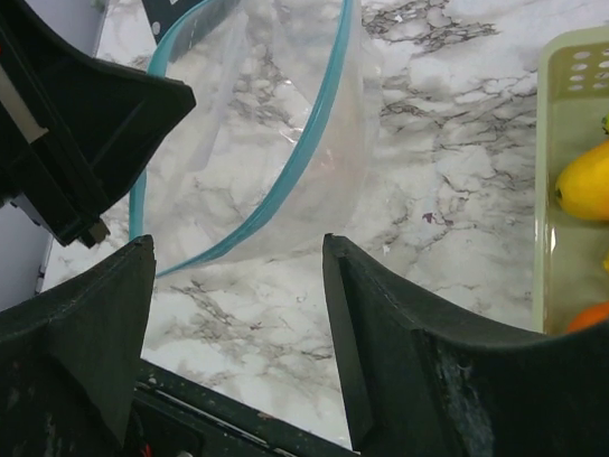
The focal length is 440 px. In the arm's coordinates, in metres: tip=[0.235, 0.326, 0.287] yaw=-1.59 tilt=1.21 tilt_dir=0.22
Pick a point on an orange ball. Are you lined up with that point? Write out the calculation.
Orange ball: at (596, 314)
Where the gripper would land if it went straight down: (423, 286)
Error right in the picture ≈ 0.110 m
Error up in the picture ≈ -0.024 m
Picture right, in the arm's axes = (cos(yaw), sin(yaw)) = (cos(-1.59), sin(-1.59)) = (-0.019, -1.000)
Picture up, in the arm's axes = (-sin(yaw), cos(yaw)) = (1.000, -0.019)
Move = error right * picture right + error up * picture up = 0.110 * (-0.019, -1.000) + (-0.024) * (1.000, -0.019) = (-0.026, -0.110) m
Target = tip + move = (0.235, 0.326) + (-0.026, -0.110) = (0.209, 0.216) m
Length of the move = sqrt((-0.026)^2 + (-0.110)^2) = 0.113 m
Lined up (within 0.02 m)? 0.113 >= 0.02, so no
